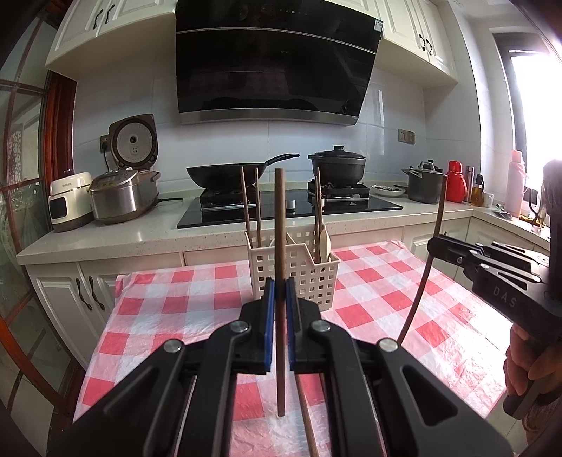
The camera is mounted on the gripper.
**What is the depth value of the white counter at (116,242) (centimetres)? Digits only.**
47.2

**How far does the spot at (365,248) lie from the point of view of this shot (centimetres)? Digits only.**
64.4

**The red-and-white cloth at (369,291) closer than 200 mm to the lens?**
no

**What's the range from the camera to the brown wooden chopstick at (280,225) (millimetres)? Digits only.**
121

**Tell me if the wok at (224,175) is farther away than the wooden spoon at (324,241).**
yes

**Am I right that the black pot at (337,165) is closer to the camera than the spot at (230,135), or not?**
yes

